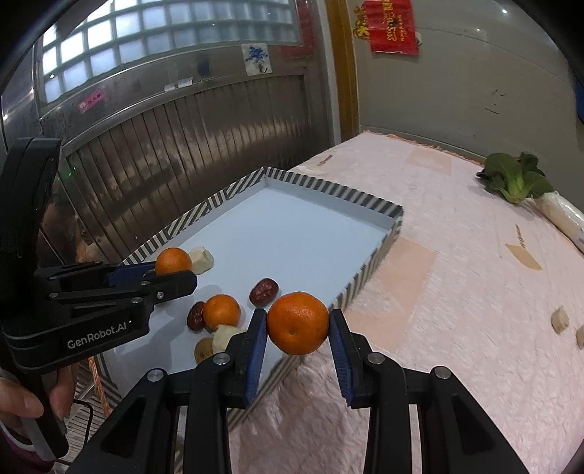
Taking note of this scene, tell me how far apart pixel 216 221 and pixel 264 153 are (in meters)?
0.30

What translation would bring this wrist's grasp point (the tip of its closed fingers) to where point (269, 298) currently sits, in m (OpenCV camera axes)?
(-0.022, -0.002, 0.062)

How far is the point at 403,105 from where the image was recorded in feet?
1.77

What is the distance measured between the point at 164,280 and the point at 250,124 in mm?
452

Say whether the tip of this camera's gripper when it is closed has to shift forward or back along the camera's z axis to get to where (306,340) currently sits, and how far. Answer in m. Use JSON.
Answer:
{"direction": "back", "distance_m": 0.023}

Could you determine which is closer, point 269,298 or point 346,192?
point 269,298

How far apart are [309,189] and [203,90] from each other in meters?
0.30

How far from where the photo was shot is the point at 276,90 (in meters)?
0.45

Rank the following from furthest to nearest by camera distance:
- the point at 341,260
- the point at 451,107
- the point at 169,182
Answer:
1. the point at 451,107
2. the point at 169,182
3. the point at 341,260

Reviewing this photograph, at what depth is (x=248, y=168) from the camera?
50.3 cm

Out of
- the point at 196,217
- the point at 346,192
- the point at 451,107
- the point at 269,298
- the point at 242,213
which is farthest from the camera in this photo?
the point at 451,107

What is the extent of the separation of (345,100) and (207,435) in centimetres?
82.4

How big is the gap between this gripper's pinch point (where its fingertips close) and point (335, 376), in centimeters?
6.1

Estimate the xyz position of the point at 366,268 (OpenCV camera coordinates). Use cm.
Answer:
(5.9, 0.8, 17.6)

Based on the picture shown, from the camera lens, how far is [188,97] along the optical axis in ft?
1.01

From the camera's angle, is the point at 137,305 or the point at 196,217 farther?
the point at 196,217

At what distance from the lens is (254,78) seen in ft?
1.24

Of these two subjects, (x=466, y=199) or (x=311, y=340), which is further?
(x=466, y=199)

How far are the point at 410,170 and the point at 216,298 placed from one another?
15.68 inches

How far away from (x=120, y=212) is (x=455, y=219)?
21.22 inches

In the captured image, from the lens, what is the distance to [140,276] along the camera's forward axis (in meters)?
0.15

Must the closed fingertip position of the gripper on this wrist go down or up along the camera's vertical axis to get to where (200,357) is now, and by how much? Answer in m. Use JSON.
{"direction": "down", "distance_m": 0.039}

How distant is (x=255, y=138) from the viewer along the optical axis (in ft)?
1.56

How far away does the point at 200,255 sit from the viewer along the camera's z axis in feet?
0.76

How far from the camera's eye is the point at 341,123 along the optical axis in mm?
649

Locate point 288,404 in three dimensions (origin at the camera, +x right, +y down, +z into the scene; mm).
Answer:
(-4, 104, 136)

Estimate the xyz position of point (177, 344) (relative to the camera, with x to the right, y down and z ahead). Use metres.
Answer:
(-0.107, 0.079, 0.177)
